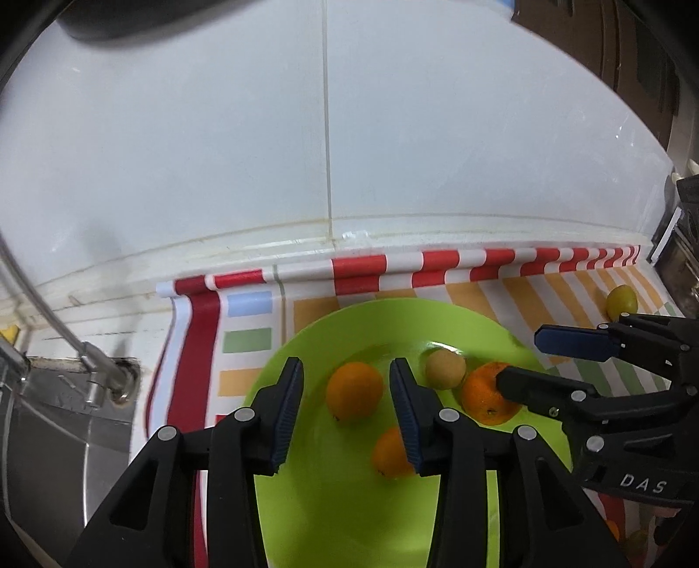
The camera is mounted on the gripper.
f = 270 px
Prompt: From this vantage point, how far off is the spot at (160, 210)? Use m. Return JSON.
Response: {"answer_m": 0.168}

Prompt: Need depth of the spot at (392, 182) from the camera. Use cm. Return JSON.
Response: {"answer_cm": 19.0}

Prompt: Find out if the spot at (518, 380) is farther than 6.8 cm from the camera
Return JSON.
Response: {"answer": true}

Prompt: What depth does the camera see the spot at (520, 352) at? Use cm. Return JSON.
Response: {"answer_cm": 17.1}

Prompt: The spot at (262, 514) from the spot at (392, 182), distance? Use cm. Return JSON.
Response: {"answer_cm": 23.6}

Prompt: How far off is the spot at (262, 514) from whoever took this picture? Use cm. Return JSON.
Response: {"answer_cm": 10.5}

